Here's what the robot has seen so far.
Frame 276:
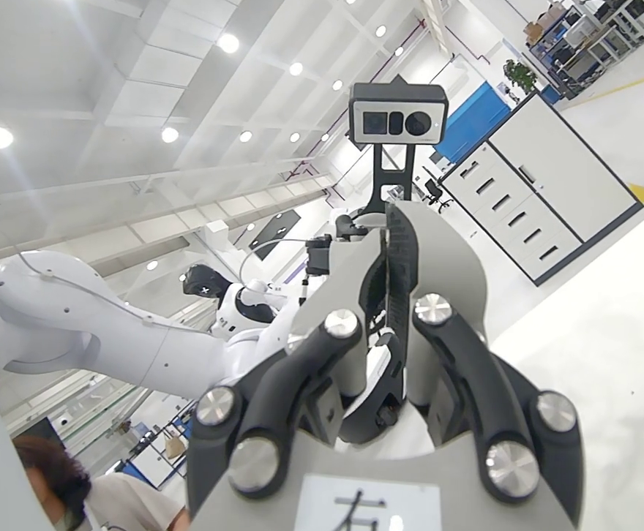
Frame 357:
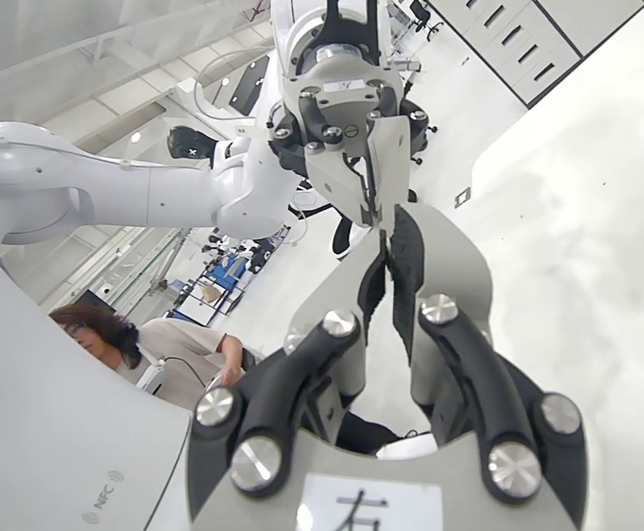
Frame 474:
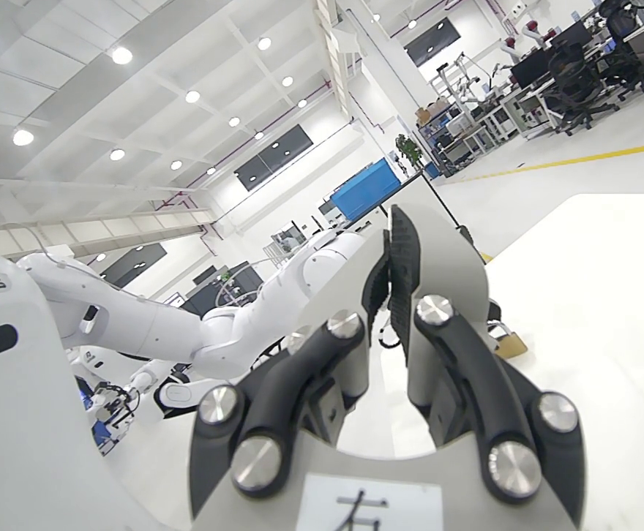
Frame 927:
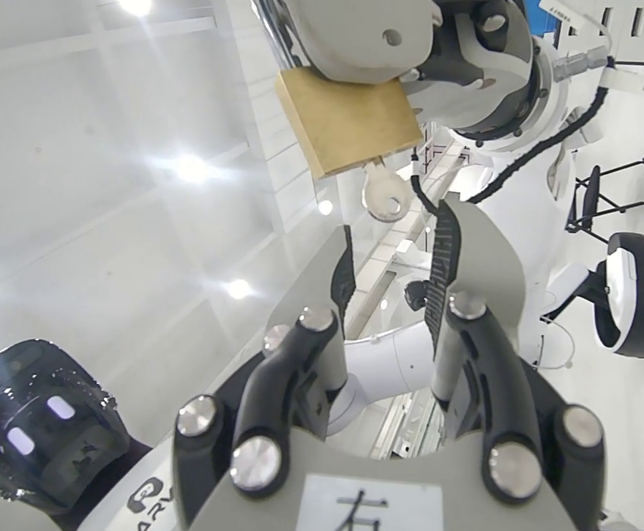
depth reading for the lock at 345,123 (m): 0.1
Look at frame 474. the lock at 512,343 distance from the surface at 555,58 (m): 4.9
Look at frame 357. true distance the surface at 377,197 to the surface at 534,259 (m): 0.2
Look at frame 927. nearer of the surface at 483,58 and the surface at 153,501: surface at 483,58
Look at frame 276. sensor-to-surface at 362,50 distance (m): 6.0
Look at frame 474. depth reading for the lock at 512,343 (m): 0.5
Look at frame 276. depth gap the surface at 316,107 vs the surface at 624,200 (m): 4.8
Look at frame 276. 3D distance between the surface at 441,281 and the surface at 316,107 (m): 7.0
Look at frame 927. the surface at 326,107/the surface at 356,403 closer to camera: surface at 326,107
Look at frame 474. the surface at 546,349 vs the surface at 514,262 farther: surface at 514,262
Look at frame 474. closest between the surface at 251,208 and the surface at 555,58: surface at 555,58
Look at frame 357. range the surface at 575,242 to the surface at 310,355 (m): 0.3
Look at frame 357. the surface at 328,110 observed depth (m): 0.2
